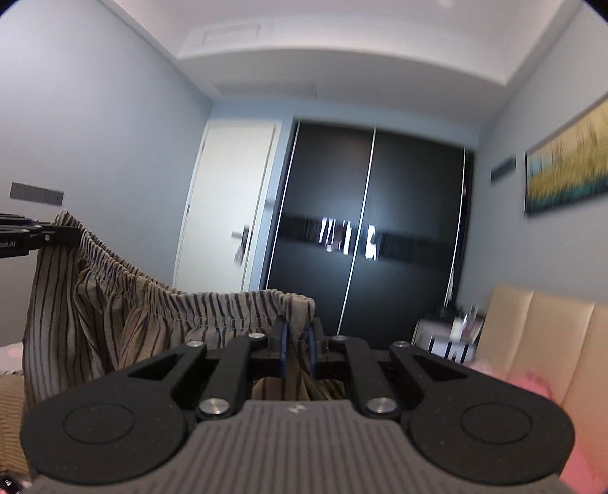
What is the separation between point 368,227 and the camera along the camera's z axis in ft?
7.998

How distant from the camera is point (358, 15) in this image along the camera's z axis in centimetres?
150.6

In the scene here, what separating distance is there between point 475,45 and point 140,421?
2.418 meters

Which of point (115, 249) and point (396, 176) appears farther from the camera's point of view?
point (396, 176)

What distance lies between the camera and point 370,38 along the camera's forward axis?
1.512 meters

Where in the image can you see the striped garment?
(113, 304)

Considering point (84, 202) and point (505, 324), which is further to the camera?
point (84, 202)

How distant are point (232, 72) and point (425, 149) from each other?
6.146 feet

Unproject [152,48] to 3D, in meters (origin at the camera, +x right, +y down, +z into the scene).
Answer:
(-1.213, -1.721, 1.658)

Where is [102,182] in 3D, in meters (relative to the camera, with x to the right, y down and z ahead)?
(-1.430, -0.533, 1.671)

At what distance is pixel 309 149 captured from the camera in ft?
8.442

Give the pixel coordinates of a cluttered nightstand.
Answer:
(448, 334)

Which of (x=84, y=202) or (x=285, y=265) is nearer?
(x=84, y=202)

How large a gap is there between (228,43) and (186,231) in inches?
72.47

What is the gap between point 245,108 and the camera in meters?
2.644

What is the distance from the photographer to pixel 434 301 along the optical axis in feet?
7.479

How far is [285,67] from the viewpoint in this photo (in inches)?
75.83

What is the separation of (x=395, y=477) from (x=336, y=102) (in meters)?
2.814

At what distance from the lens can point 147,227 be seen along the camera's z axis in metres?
2.255
